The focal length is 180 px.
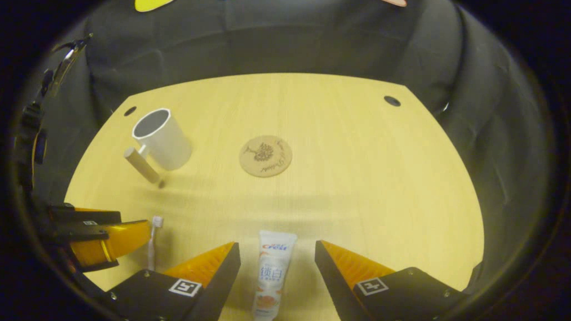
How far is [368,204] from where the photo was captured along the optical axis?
0.260 metres

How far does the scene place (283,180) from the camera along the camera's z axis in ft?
0.952

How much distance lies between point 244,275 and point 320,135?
0.314 metres

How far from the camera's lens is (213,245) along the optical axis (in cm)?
21.6

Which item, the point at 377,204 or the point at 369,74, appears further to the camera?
the point at 369,74

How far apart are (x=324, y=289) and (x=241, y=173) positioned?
9.67 inches

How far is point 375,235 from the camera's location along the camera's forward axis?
22.5cm

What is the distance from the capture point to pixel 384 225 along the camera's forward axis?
0.234 m

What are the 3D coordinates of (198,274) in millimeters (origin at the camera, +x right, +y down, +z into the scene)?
(-54, 80, 79)

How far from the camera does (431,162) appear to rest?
0.303 m

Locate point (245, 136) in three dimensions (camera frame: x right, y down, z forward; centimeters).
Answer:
(-8.0, -5.5, 35.4)

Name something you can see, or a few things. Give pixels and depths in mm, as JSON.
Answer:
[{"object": "white toothpaste", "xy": [271, 277], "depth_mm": 173}, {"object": "toothbrush", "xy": [153, 243], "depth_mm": 201}, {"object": "coaster", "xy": [265, 156], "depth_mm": 319}, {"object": "cup", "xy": [162, 140], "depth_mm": 231}]

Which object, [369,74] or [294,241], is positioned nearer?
[294,241]

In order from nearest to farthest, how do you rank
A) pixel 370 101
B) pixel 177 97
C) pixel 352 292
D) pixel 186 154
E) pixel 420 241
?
pixel 352 292, pixel 420 241, pixel 186 154, pixel 370 101, pixel 177 97

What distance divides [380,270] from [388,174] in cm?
25.7

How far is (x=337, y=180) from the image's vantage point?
29.1cm

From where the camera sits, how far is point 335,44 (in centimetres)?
45.1

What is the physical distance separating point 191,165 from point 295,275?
27.8 cm
